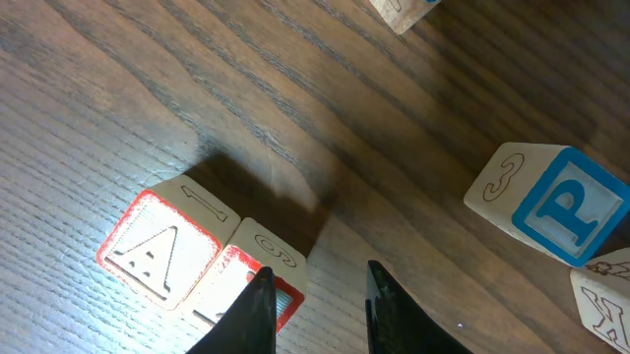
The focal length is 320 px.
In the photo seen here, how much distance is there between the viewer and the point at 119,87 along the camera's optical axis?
0.12 metres

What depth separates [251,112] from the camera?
119mm

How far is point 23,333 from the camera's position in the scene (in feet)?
0.42

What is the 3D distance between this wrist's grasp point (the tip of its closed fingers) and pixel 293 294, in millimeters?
13

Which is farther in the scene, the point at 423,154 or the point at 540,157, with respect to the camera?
the point at 423,154

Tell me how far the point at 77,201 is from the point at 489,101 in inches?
6.42

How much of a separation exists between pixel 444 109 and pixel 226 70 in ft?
0.27

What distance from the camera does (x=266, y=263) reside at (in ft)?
0.34

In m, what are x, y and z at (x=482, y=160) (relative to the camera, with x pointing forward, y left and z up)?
(0.125, -0.067, 0.006)

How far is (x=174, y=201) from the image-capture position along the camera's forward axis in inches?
3.90

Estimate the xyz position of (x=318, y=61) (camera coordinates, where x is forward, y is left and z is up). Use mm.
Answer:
(117, -2, 42)

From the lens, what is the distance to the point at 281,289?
105 mm

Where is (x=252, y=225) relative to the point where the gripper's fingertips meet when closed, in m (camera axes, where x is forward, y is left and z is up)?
(0.025, 0.022, 0.016)

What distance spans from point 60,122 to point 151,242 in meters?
0.06

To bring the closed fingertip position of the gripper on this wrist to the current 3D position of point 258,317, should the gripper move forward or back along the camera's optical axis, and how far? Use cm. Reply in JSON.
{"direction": "back", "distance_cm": 2.5}

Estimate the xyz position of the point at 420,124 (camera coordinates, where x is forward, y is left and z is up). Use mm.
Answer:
(122, -42, 20)

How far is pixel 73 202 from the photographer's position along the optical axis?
0.401 ft

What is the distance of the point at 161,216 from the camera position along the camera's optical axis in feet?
0.31

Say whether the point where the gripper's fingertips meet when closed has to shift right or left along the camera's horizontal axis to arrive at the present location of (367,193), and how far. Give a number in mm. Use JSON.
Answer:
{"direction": "right", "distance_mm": 22}

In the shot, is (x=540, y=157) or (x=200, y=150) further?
(x=200, y=150)

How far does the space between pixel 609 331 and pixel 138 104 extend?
19.9 cm

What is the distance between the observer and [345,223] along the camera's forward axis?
0.416 feet

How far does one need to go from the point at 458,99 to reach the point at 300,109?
60 millimetres

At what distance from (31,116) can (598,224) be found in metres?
0.20

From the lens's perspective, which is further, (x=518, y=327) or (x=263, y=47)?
(x=518, y=327)
